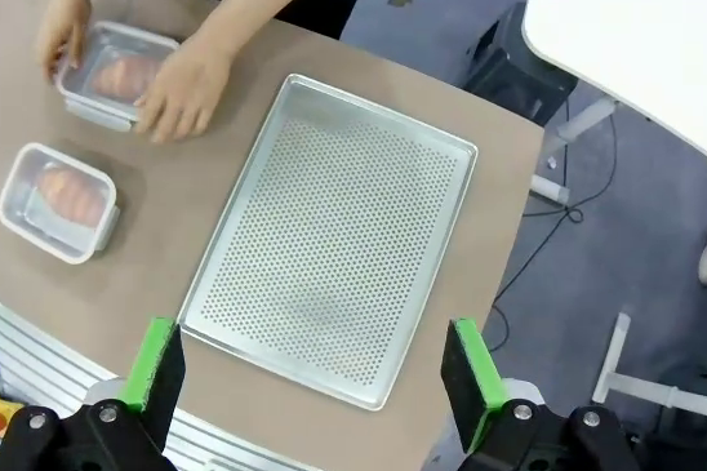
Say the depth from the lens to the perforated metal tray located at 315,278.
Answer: 63.5 centimetres
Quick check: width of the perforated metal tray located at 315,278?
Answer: 30.8 centimetres
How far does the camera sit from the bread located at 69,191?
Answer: 61.7 centimetres
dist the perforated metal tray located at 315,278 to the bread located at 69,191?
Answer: 37.8 centimetres
